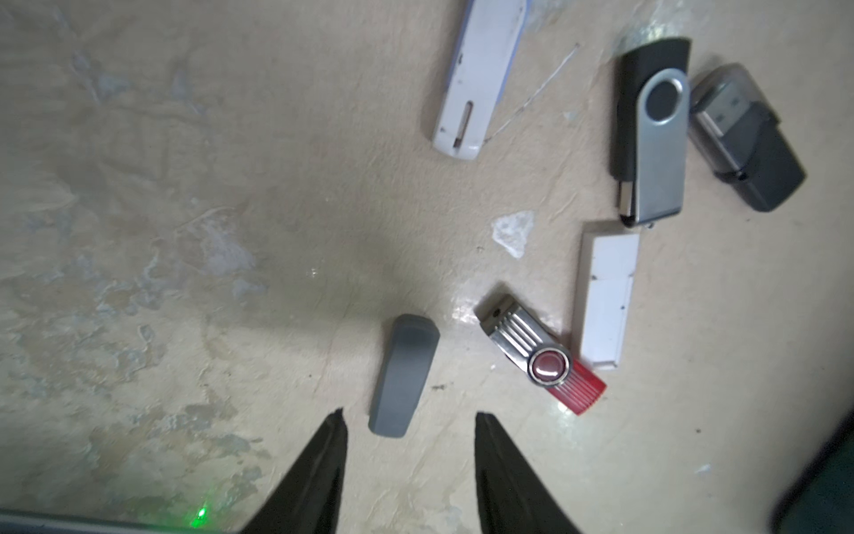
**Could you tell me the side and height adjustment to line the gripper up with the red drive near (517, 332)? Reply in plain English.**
Move 38 millimetres to the right and 12 millimetres up.

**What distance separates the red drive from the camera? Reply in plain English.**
The red drive sits about 116 millimetres away.

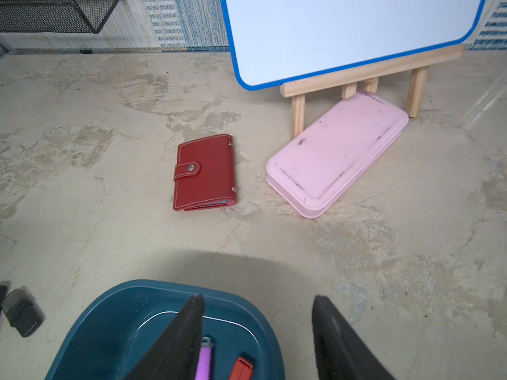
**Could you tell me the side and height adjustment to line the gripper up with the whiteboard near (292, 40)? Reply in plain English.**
Move 36 millimetres to the right and 119 millimetres up.

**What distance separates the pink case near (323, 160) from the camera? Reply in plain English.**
The pink case sits about 265 millimetres away.

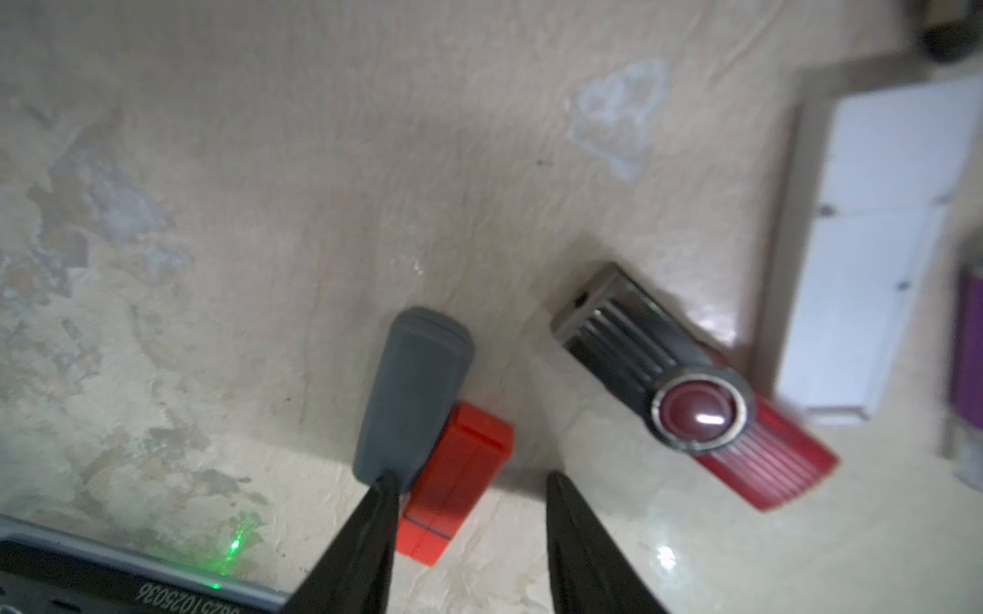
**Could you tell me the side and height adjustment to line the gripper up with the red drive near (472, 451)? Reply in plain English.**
Move 2 millimetres to the left and 24 millimetres up.

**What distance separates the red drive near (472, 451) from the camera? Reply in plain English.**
The red drive near (472, 451) sits about 79 millimetres away.

